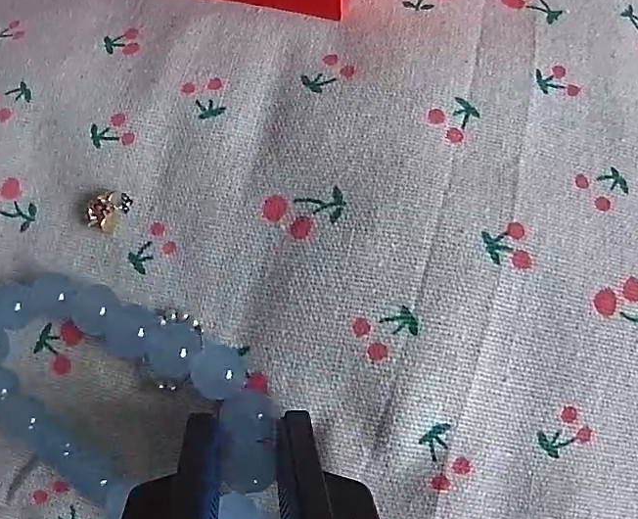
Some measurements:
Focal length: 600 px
From this vantage point, how far off is the surface at (5, 261), in cm? Roughly is fine. -> ~14 cm
How distant is the surface at (5, 261) from the surface at (92, 137), in cm? Roughly is fine. -> ~4 cm
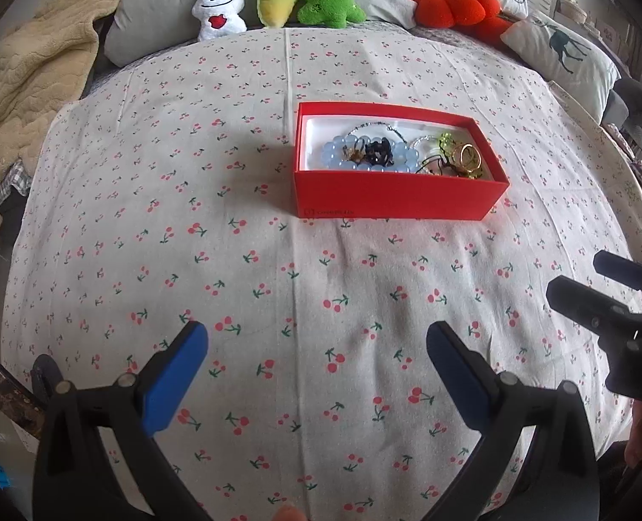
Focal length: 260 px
From this vantage point, how far off is the surface at (145, 268), in cm? Roughly is fine. -> ~19 cm
How distant is the surface at (527, 340) from the surface at (243, 439), in cm? Roughly is fine. -> ~23 cm
